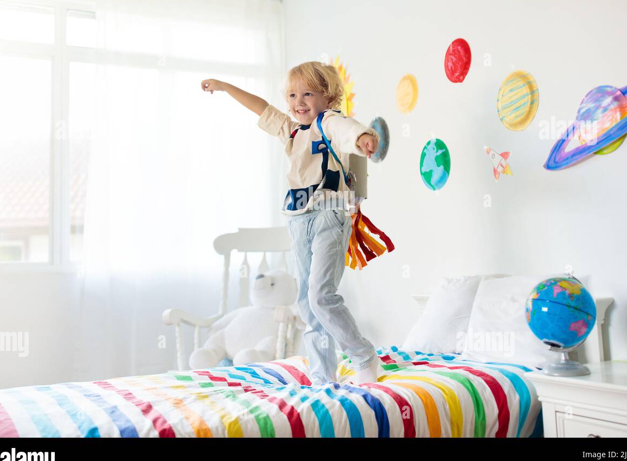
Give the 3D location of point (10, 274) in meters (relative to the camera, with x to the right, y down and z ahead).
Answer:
(-1.48, 0.21, 3.23)

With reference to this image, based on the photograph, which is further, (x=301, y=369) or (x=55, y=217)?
(x=55, y=217)

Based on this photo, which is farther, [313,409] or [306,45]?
[306,45]

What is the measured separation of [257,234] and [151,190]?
27.7 inches

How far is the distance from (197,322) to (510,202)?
1362mm

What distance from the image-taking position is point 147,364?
131 inches

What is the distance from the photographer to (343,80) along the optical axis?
3.19 m

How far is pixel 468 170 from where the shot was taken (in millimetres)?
2360

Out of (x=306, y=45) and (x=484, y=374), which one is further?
(x=306, y=45)

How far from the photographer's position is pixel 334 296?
1776 mm

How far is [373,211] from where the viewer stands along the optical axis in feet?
9.70

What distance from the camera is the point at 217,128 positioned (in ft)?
11.6

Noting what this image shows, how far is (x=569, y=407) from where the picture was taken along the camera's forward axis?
1.49m

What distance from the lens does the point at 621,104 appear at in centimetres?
178

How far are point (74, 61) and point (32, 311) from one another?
1.29 meters

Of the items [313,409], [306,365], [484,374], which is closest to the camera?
[313,409]

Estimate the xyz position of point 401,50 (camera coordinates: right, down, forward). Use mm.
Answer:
(372, -758, 2745)

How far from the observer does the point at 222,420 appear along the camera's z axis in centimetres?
131

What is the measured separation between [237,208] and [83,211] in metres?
0.79

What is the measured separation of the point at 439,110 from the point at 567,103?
627 mm

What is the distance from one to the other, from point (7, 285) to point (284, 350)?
154 cm

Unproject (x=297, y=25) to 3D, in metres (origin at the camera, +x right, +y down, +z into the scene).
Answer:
(-0.09, -1.13, 3.61)

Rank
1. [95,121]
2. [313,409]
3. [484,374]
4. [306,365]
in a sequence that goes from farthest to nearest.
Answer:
1. [95,121]
2. [306,365]
3. [484,374]
4. [313,409]
